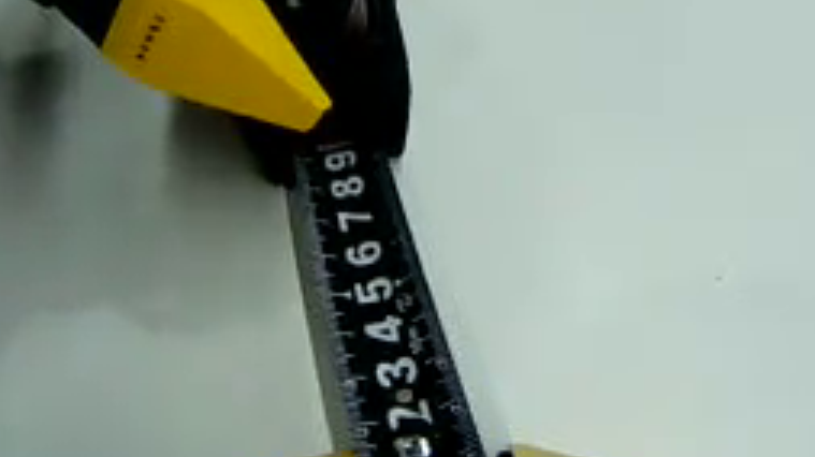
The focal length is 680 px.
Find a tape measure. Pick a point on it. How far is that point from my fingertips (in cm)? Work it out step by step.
Where the fingertips would meet: at (430, 446), depth ≈ 12.5 cm
Tape measure: at (397, 403), depth ≈ 12.1 cm
Ahead = object depth - fingertip depth = 12.1 - 12.5 = -0.4 cm
Right of the fingertips ≈ -0.6 cm
Down from the fingertips ≈ -1.1 cm
Total distance = √(ahead² + right² + down²) = √((-0.4)² + (-0.6)² + (-1.1)²) = 1.3 cm
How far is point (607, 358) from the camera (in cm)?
13.8
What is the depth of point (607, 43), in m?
0.209
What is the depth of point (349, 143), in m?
0.163
